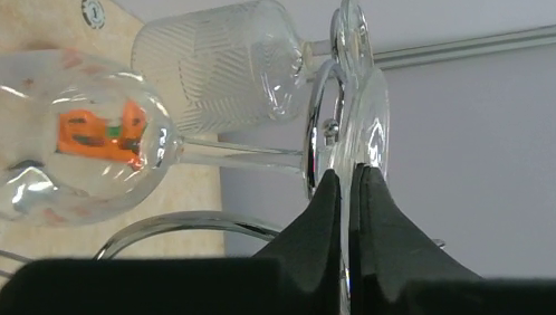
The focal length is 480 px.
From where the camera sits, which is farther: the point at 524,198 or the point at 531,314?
the point at 524,198

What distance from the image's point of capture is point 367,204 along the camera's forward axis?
0.354 feet

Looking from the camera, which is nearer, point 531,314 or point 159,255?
point 531,314

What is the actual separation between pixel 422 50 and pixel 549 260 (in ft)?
1.511

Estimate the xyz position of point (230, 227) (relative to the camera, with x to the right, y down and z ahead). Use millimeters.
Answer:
(-22, 34, 247)

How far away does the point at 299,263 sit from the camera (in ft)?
0.260

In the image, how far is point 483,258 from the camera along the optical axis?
86.6 centimetres

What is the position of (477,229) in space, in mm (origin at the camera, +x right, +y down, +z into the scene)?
(375, 137, 876)

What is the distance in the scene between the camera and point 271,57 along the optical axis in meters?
0.245

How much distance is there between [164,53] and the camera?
25.7 centimetres

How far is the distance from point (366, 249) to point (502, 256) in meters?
0.886

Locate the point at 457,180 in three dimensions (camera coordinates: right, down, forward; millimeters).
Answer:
(345, 45, 896)

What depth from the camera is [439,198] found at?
0.902 metres

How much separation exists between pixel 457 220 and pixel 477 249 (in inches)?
2.51

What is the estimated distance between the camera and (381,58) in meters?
0.937

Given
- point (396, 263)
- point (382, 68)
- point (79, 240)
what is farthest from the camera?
point (382, 68)

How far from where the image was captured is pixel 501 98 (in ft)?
2.913

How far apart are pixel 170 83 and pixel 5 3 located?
327mm

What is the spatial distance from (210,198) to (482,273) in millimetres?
874

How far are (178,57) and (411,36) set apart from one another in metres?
0.697

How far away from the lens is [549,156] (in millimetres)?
854

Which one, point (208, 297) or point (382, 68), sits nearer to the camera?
point (208, 297)

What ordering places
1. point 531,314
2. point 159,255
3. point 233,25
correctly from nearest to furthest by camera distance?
point 531,314 → point 233,25 → point 159,255
